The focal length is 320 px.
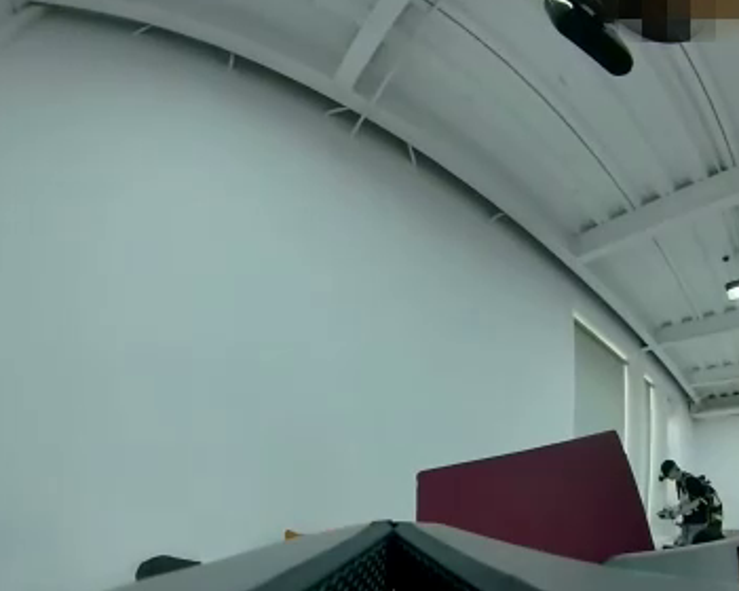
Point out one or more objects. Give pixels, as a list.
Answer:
- book (533,497)

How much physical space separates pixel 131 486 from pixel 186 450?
199 mm

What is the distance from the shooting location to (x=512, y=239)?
79.54 inches

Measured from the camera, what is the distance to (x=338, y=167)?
4.979 feet

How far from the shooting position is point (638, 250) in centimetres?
197.5

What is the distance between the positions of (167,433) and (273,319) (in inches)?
20.06

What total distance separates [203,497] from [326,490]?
406mm

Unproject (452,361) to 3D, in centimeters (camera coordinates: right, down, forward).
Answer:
(38.5, 30.0, 141.5)

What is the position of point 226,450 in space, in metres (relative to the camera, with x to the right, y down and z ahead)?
(-0.457, 0.465, 0.874)

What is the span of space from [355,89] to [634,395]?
3.689 metres

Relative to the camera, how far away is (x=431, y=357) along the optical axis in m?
1.366

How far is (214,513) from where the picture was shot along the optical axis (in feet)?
2.538

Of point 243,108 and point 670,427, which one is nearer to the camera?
point 243,108

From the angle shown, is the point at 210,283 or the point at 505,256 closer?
the point at 210,283

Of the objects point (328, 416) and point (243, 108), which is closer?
point (328, 416)

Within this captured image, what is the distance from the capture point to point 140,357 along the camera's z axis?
0.864 m

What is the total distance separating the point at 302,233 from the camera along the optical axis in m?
1.299

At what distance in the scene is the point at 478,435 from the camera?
133.3 cm
